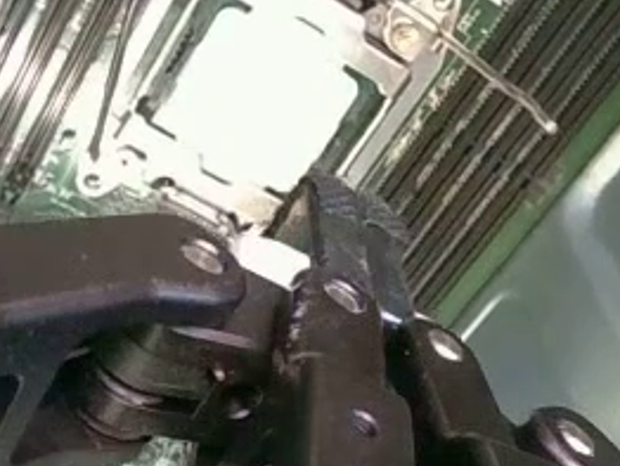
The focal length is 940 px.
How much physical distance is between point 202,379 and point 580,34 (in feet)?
0.597

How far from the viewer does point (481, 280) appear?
0.290 meters

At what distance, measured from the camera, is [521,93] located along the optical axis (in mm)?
262

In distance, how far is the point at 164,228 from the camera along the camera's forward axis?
11.3 centimetres

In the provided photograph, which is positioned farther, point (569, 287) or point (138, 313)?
point (569, 287)

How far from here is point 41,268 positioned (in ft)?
0.305

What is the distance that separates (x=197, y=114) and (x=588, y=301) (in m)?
0.114

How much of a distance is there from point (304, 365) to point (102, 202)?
186 millimetres

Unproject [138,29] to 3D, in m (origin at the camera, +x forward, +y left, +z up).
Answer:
(0.249, 0.045, 0.053)

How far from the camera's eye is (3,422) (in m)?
0.091

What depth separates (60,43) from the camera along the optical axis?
0.250 m

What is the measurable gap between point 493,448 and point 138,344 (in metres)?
0.040

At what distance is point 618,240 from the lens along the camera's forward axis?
0.822 feet

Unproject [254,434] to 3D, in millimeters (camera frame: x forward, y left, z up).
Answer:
(100, 6, -22)

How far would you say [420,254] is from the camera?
0.931ft

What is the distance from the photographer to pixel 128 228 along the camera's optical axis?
10.9 centimetres

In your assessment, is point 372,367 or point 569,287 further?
point 569,287

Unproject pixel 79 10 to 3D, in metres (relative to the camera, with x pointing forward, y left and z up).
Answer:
(0.247, 0.060, 0.058)

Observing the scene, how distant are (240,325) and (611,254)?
0.161 m
